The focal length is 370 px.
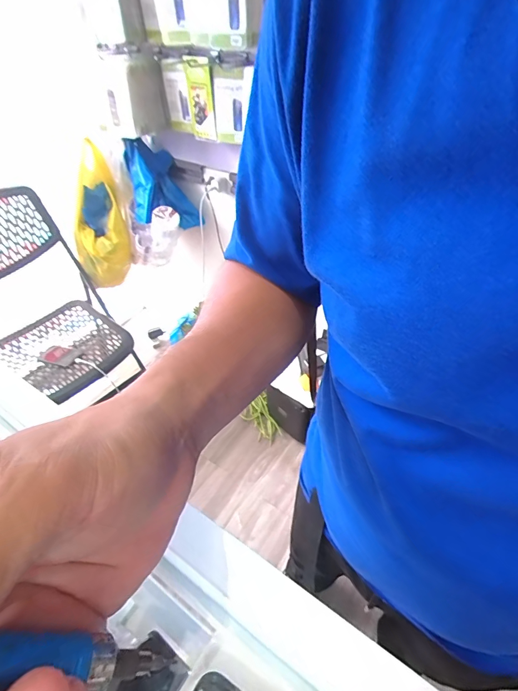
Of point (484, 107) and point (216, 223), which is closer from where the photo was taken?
point (484, 107)

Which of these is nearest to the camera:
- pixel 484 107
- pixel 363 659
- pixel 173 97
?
pixel 484 107

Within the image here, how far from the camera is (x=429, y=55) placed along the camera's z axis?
136 mm

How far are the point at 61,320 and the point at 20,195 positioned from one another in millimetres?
394

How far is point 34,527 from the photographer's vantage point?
0.106 meters

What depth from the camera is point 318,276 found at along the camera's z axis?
8.02 inches

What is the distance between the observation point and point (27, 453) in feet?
0.388

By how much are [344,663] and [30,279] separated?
1386mm

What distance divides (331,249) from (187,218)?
115.8 cm

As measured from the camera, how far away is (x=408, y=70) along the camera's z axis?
0.464 feet

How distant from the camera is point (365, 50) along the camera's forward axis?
0.504ft

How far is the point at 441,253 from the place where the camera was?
145 mm

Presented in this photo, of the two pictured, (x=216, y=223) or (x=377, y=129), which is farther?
(x=216, y=223)

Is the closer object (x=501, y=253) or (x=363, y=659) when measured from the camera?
(x=501, y=253)

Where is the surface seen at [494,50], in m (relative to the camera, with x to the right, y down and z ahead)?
(0.076, -0.095, 0.120)

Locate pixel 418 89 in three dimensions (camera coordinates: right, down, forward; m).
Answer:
(0.060, -0.096, 0.139)

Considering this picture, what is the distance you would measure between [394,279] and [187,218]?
120.0 centimetres

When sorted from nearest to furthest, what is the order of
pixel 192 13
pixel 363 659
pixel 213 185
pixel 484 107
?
pixel 484 107 < pixel 363 659 < pixel 192 13 < pixel 213 185

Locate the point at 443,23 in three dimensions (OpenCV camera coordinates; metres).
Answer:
(0.065, -0.114, 0.131)

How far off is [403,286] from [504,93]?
0.229ft

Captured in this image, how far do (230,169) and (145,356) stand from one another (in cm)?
95.1

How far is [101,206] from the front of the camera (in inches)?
47.32

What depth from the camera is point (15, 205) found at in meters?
1.050
